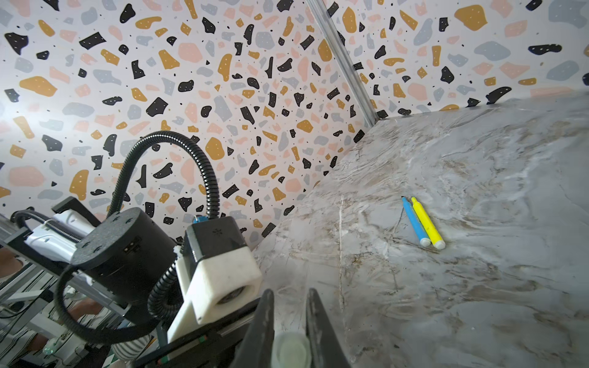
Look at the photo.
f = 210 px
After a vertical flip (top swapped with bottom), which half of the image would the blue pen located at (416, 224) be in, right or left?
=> right
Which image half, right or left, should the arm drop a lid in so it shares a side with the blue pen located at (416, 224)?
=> right
